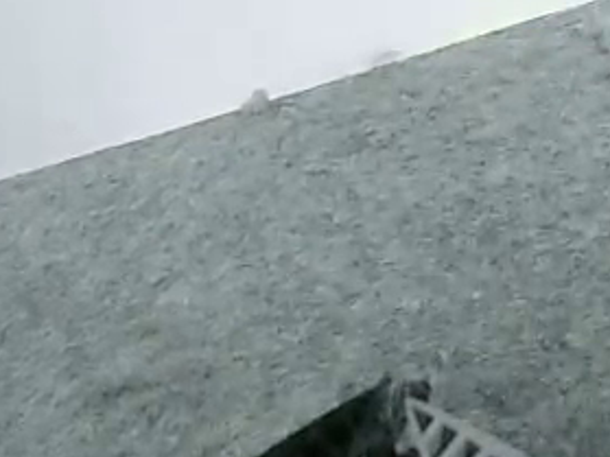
At what distance from the camera does the spot at pixel (71, 361) appear?
It's about 333 mm away.
At what distance from the camera does the spot at pixel (81, 254) appear?
It's about 385 mm away.
At what distance from the camera does the spot at pixel (5, 300) appear?
It's about 374 mm away.
